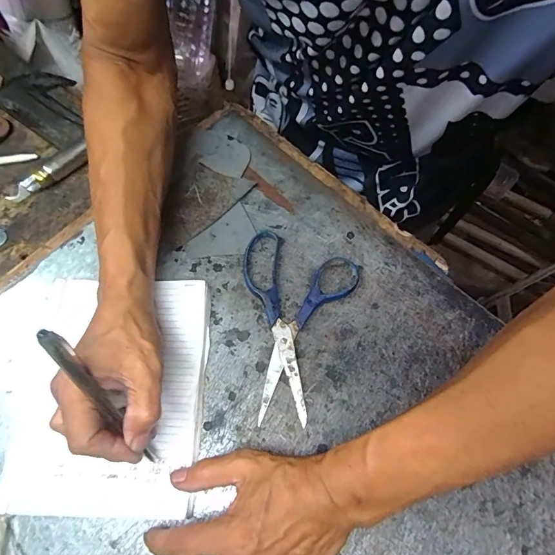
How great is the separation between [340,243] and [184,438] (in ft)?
0.77

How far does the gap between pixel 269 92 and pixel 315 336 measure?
342 millimetres

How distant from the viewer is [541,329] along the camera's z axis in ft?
0.63

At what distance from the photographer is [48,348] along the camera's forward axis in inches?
8.83

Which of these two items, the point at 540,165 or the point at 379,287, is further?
the point at 540,165

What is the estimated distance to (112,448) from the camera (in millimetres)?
253

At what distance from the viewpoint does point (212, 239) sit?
0.39 meters

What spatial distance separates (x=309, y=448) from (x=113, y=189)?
0.27 metres

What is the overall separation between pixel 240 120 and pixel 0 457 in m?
0.41

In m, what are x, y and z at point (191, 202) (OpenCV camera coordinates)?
(-0.091, -0.079, 0.399)

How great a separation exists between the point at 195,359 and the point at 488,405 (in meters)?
0.23

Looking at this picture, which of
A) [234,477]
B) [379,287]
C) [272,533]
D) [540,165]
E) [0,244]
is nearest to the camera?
[272,533]

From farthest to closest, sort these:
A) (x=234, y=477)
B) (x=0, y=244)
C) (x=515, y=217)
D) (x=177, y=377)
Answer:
1. (x=515, y=217)
2. (x=0, y=244)
3. (x=177, y=377)
4. (x=234, y=477)

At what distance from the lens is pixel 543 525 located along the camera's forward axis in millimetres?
290

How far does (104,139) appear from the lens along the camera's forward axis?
0.32m

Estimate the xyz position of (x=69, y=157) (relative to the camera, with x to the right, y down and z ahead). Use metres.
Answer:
(-0.245, -0.140, 0.444)

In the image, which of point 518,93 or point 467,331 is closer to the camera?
point 518,93

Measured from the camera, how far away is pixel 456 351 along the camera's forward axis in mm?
345

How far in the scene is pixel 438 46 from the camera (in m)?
0.25

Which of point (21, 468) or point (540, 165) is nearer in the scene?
point (21, 468)

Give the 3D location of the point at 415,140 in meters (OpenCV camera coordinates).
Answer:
(0.134, -0.132, 0.383)

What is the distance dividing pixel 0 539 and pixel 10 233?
30.3cm

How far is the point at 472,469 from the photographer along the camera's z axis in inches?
8.32
